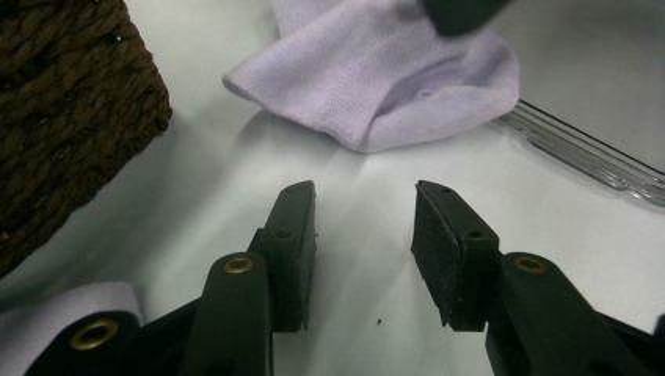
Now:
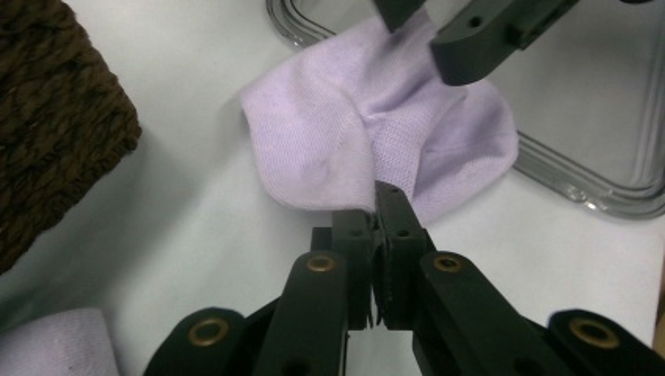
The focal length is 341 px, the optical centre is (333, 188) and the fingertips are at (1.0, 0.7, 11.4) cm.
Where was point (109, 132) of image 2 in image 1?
[142, 110]
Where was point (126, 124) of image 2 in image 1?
[158, 104]
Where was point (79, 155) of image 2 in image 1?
[113, 132]
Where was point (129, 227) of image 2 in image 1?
[159, 206]
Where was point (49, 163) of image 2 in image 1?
[86, 137]
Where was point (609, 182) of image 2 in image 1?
[653, 169]
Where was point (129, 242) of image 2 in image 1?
[159, 220]
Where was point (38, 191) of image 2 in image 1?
[75, 165]
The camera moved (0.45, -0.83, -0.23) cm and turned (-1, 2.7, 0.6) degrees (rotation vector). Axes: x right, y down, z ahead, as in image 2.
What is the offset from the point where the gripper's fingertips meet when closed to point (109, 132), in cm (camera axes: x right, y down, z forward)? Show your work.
Same point in image 1: (142, 110)
Lens distortion: small
With the camera's turn undone = (142, 110) rotated by (1, -2.7, -0.6) degrees = (119, 104)
Parallax in y = 104 - 132 = -28 px
Pixels from centre = 104 - 188 = -84 px
Depth = (focal length * move down - pixels from centre * move ahead) / parallax = (341 * (-0.83) - (-84) * (-0.23)) / (-28) = (-283.03 - 19.32) / (-28) = -302.35 / (-28) = 10.8 cm
Right of the camera = (x - centre x) * depth / focal length = (109 - 333) * 10.8 / 341 = -7.1 cm
Down from the camera = (y - centre y) * depth / focal length = (132 - 188) * 10.8 / 341 = -1.8 cm
Offset = (right, down, depth) - fingertips = (-7.1, -1.8, 10.8) - (1.0, 0.7, 11.4) = (-8.1, -2.5, -0.6) cm
If I closed now, would that point be between the fingertips? no
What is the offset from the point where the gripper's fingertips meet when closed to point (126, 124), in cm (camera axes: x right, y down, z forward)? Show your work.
Same point in image 1: (158, 104)
Lens distortion: small
With the camera's turn undone = (158, 104) rotated by (1, -2.7, -0.6) degrees = (135, 97)
Parallax in y = 97 - 124 = -27 px
Pixels from centre = 97 - 188 = -91 px
Depth = (focal length * move down - pixels from centre * move ahead) / parallax = (341 * (-0.83) - (-91) * (-0.23)) / (-27) = (-283.03 - 20.93) / (-27) = -303.96 / (-27) = 11.3 cm
Right of the camera = (x - centre x) * depth / focal length = (126 - 333) * 11.3 / 341 = -6.9 cm
Down from the camera = (y - centre y) * depth / focal length = (124 - 188) * 11.3 / 341 = -2.1 cm
Offset = (right, down, depth) - fingertips = (-6.9, -2.1, 11.3) - (1.0, 0.7, 11.4) = (-7.9, -2.8, -0.1) cm
If I closed now, would that point be between the fingertips? no
